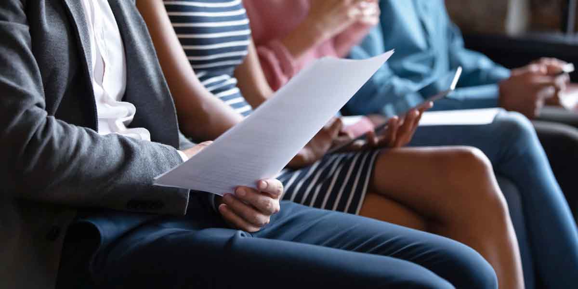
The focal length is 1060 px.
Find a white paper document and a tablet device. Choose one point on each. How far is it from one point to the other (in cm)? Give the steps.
White paper document: pixel (274, 129), depth ≈ 126.3 cm
Tablet device: pixel (418, 106), depth ≈ 167.1 cm
Difference across the image ≈ 22.6 cm
Depth difference = 167.1 − 126.3 = 40.8 cm
Total distance = √(difference across the image² + depth difference²) = √(22.6² + 40.8²) = 46.6 cm
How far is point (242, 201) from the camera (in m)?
1.351
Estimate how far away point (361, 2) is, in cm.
206.7
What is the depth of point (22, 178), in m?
1.247
